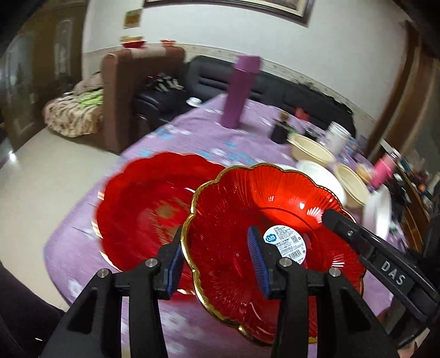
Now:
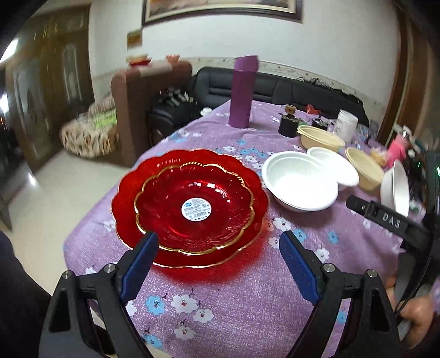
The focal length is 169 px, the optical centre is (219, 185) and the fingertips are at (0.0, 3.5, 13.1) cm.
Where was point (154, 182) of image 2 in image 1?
[141, 188]
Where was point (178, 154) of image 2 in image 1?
[169, 158]
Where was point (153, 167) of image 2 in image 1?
[141, 170]
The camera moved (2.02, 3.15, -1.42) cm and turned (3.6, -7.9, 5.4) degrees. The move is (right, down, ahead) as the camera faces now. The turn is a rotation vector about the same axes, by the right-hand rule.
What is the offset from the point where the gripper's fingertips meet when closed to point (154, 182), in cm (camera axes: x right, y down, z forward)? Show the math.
Same point in image 1: (141, 188)
Lens distortion: small
With the camera's turn undone = (141, 188) rotated by (-3.6, 7.9, -5.4) degrees = (169, 204)
Shift in y = 204 - 182 = 22 px
Pixels from centre = 204 - 185 = 19 px
Depth = (focal length × move down - pixels from centre × move ahead) / shift = (169 × 3.15 - 19 × (-1.42)) / 22 = (532.35 - (-26.98)) / 22 = 559.33 / 22 = 25.4 cm
Right of the camera ≈ -10.3 cm
Down from the camera ≈ -0.4 cm
From the fingertips = (right, down, depth) - fingertips = (-10.3, -0.4, 25.4) - (0.0, 3.5, 13.1) = (-10.3, -3.9, 12.3) cm
Between the fingers? no
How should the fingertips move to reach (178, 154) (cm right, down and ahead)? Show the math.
Same point in image 1: (169, 158)
Lens distortion: small
With the camera's turn undone = (169, 158) rotated by (-3.6, 7.9, -5.4) degrees = (192, 173)
Shift in y = 173 - 154 = 19 px
Pixels from centre = 173 - 185 = -12 px
Depth = (focal length × move down - pixels from centre × move ahead) / shift = (169 × 3.15 - (-12) × (-1.42)) / 19 = (532.35 - 17.04) / 19 = 515.31 / 19 = 27.1 cm
Right of the camera ≈ -6.8 cm
Down from the camera ≈ -5.0 cm
From the fingertips = (right, down, depth) - fingertips = (-6.8, -5.0, 27.1) - (0.0, 3.5, 13.1) = (-6.8, -8.5, 14.0) cm
Between the fingers? no
